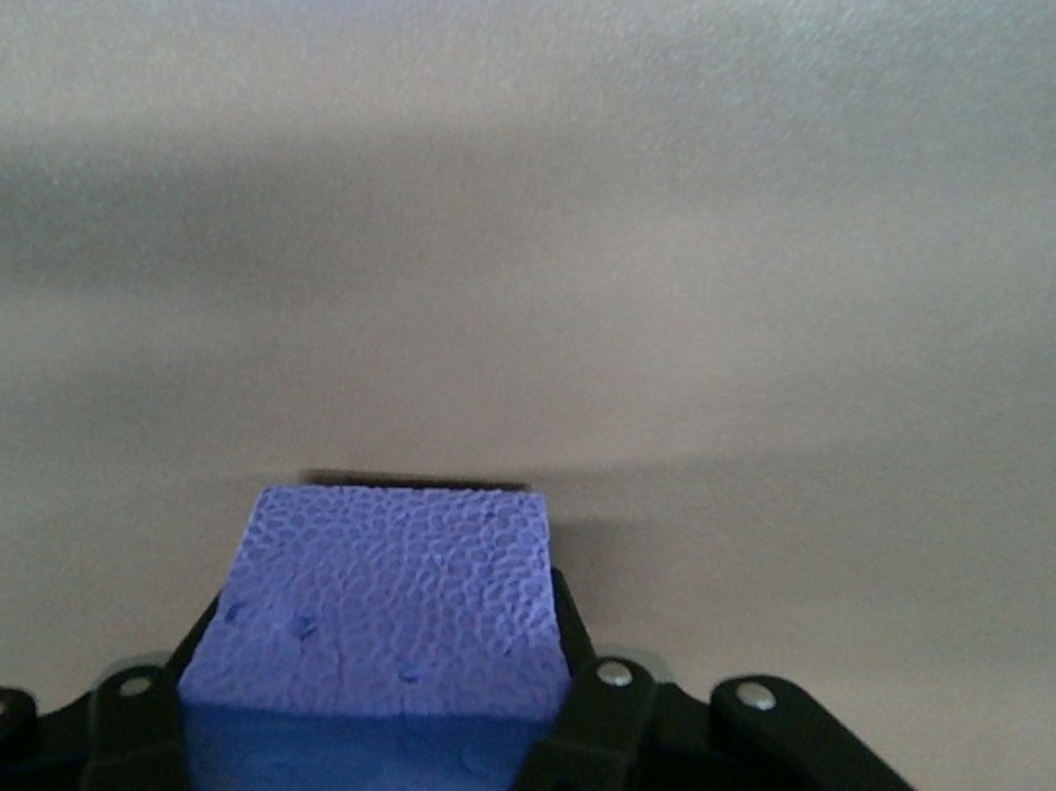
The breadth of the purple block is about 6 centimeters.
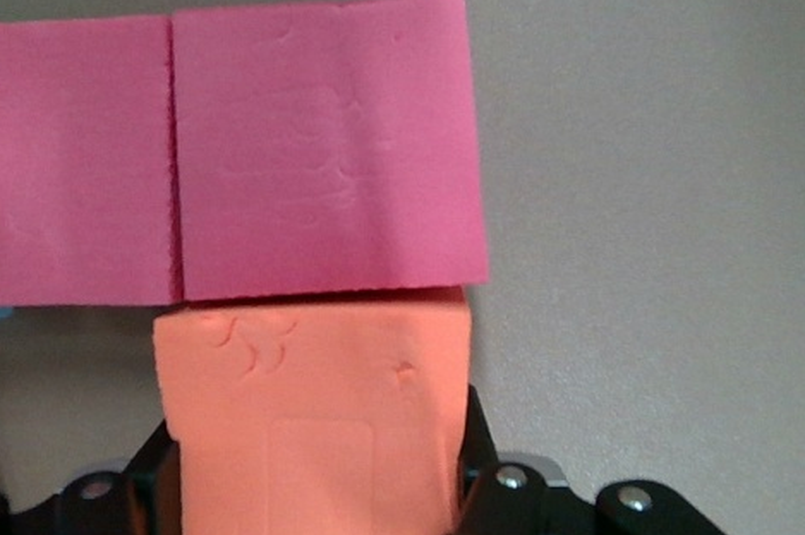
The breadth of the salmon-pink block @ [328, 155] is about 6 centimeters.
